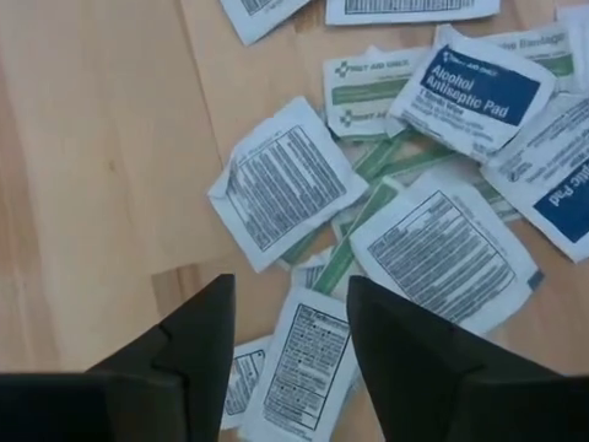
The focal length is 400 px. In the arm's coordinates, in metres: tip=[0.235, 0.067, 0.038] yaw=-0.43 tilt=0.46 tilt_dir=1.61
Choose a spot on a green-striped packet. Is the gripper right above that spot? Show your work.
Green-striped packet: at (342, 257)
Spot straight below the gripper: (309, 274)
Gap right in the picture ~ 0.013 m
Gap up in the picture ~ 0.007 m
Picture right, in the arm's axes = (cos(yaw), sin(yaw)) = (cos(-0.43), sin(-0.43)) = (0.909, -0.417)
Picture up, in the arm's axes = (-sin(yaw), cos(yaw)) = (0.417, 0.909)
Move = gap right * picture right + gap up * picture up = 0.013 * (0.909, -0.417) + 0.007 * (0.417, 0.909) = (0.015, 0.001) m
New position = tip + move = (0.235, 0.067) + (0.015, 0.001) = (0.250, 0.068) m
Length of the move = sqrt(0.015**2 + 0.001**2) = 0.015 m
Lined up (within 0.02 m)? 0.015 < 0.02, so yes
